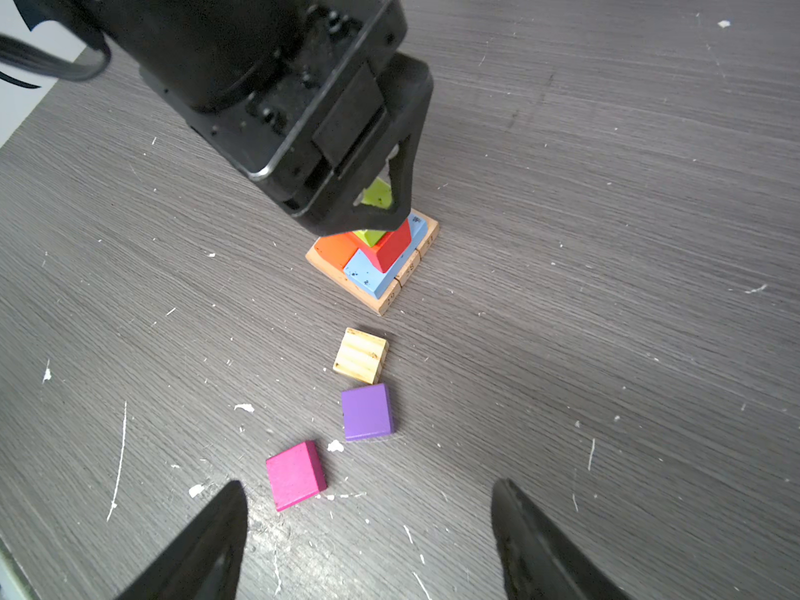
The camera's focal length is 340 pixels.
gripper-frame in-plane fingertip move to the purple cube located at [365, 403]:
left by 0.2 cm, then down by 6.4 cm
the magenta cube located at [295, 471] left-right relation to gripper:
left
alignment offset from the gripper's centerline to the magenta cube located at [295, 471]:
left by 4.6 cm, then down by 9.7 cm
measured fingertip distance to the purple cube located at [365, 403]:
12.2 cm
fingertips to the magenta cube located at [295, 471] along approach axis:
8.3 cm
